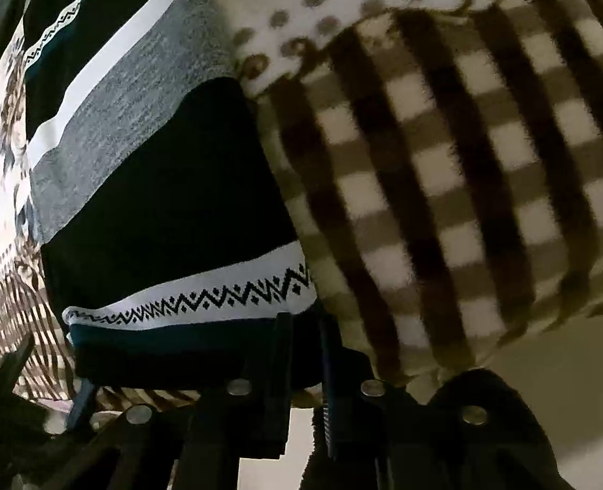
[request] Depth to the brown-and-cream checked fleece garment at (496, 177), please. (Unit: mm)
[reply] Its depth is about 89 millimeters.
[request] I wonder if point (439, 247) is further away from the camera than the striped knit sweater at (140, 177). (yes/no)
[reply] No.
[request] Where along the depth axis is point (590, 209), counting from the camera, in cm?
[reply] That's 7.5 centimeters.
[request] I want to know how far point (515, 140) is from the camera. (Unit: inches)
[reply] I'd estimate 3.3 inches.
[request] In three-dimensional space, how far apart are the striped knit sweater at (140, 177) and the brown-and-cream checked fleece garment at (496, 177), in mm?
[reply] It comes to 155 millimeters.
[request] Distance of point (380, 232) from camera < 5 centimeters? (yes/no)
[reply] No.
